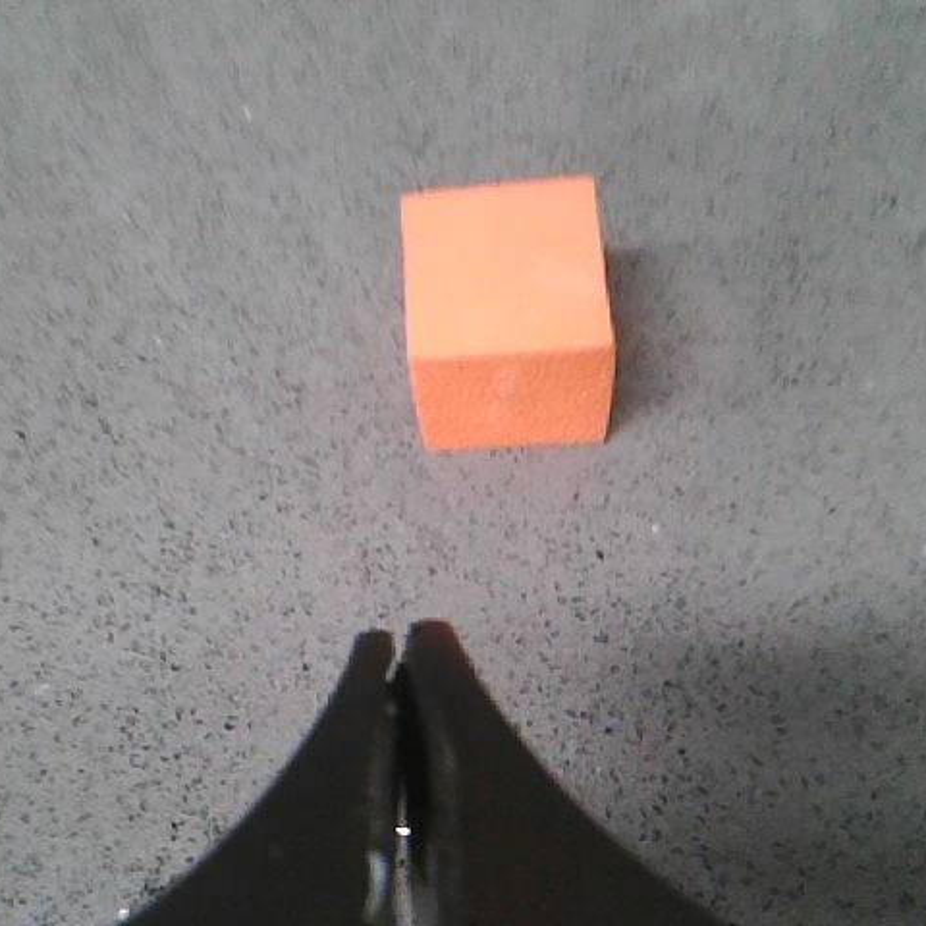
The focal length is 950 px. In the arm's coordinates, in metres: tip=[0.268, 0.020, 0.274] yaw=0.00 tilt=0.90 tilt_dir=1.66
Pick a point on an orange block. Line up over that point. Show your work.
Orange block: pixel (508, 307)
Going straight down, the gripper lands at: (500, 865)
Gap right in the image ≈ 0.015 m
Gap up in the image ≈ 0.138 m
Image right, in the arm's axes = (cos(yaw), sin(yaw)) = (cos(0.00), sin(0.00)) = (1.000, 0.000)
Image up, in the arm's axes = (-sin(yaw), cos(yaw)) = (0.000, 1.000)
Move = gap right * image right + gap up * image up = 0.015 * (1.000, 0.000) + 0.138 * (0.000, 1.000) = (0.015, 0.138) m
Target = tip + move = (0.268, 0.020) + (0.015, 0.138) = (0.283, 0.158) m
Distance to move = sqrt(0.015^2 + 0.138^2) = 0.139 m
Lined up before the move (within 0.02 m)? 0.139 >= 0.02, so no
